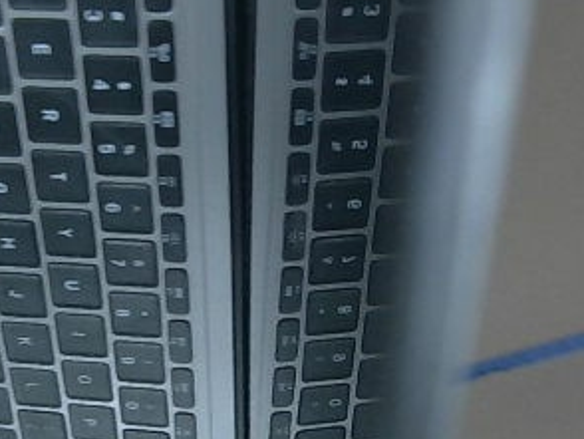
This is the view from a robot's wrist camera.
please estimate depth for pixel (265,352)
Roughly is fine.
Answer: 28cm.
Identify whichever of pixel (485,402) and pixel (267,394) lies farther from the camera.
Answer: Pixel (485,402).
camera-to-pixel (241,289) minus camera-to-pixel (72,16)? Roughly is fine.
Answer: 4cm.
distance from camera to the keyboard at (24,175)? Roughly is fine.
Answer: 25cm.
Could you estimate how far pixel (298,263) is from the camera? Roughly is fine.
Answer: 27cm.
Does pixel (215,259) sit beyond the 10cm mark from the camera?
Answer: Yes.
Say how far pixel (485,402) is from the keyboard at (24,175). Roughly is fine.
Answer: 23cm.
